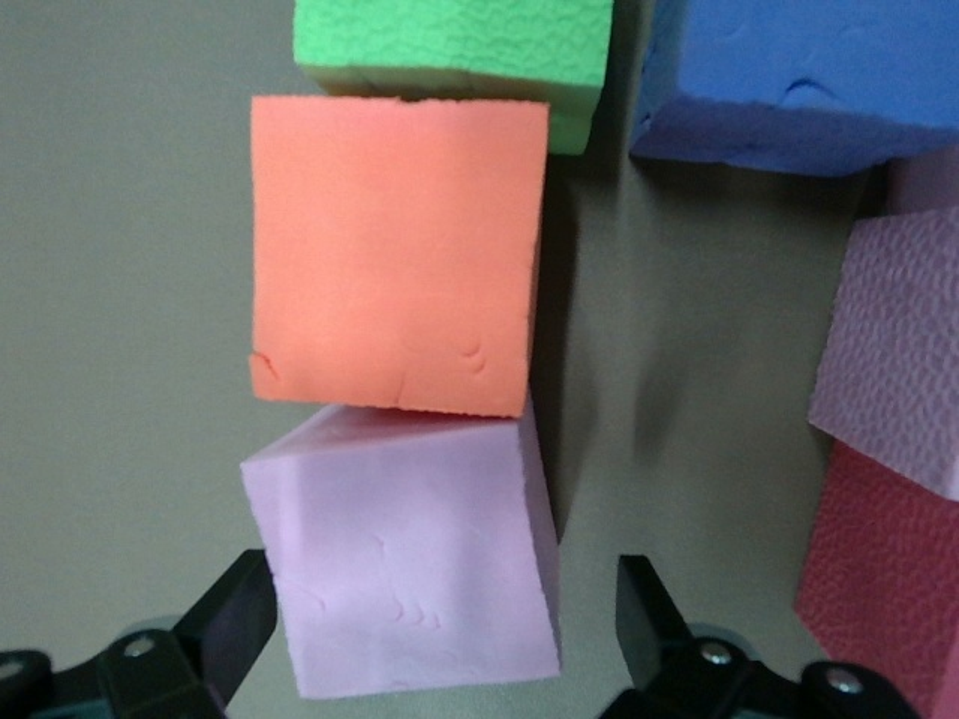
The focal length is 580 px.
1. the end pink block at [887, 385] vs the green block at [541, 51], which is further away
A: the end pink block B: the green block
A
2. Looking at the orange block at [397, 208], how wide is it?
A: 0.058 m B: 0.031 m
A
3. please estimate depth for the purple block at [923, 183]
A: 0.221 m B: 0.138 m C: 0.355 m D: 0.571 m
B
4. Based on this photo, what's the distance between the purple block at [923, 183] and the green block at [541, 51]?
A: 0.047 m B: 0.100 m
B
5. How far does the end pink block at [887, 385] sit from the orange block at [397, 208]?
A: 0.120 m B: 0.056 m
A
